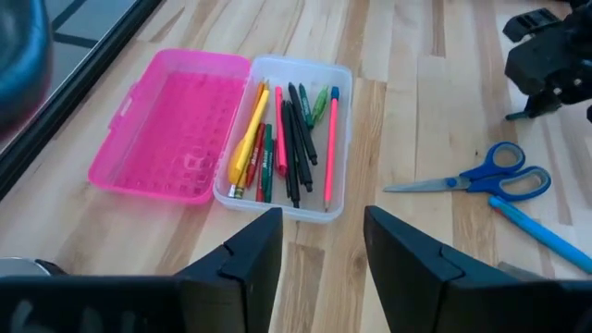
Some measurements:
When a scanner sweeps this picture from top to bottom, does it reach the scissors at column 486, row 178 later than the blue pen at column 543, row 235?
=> no
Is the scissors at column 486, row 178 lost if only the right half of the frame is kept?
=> no
